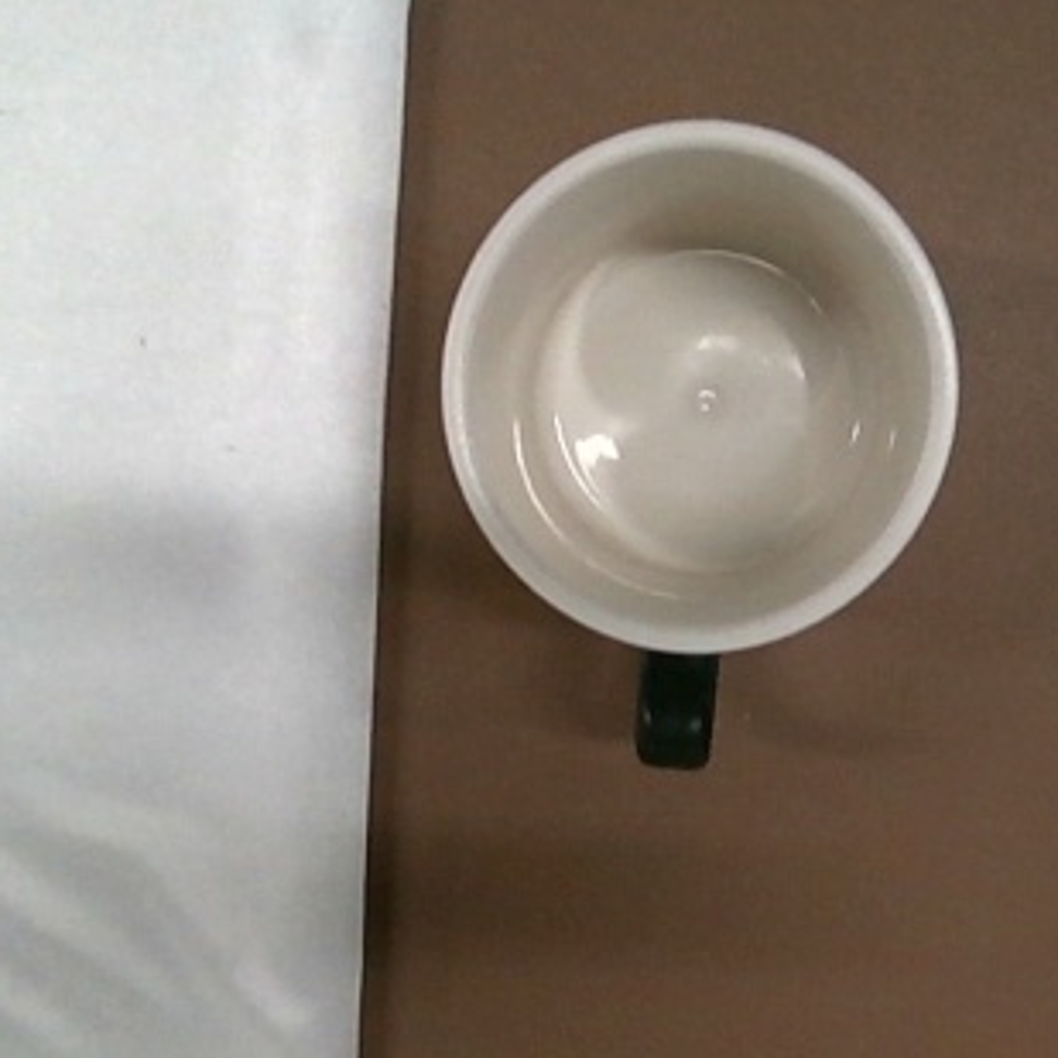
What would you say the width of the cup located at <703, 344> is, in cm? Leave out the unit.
9.4
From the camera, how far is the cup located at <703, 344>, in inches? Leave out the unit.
12.7
